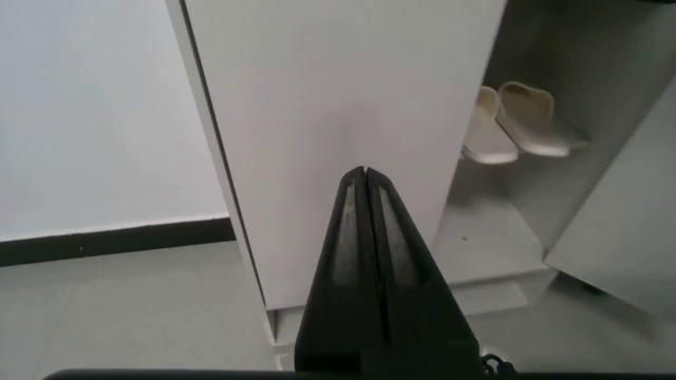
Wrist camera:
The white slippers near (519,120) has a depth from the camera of 0.528 metres.
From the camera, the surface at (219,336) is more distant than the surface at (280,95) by 0.387 metres.
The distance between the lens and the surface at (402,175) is 0.395 metres.
